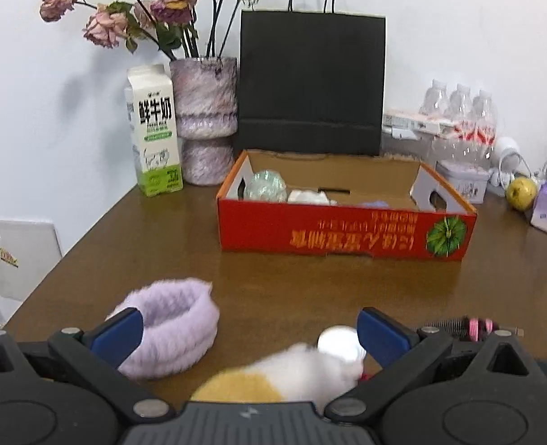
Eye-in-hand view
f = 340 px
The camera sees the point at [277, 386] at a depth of 18 centimeters.
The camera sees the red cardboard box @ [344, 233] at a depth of 39 centimeters.
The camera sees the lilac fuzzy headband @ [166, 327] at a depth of 22 centimeters.
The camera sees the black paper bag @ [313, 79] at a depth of 54 centimeters.
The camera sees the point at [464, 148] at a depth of 63 centimeters.
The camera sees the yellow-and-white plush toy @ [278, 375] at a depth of 19 centimeters.
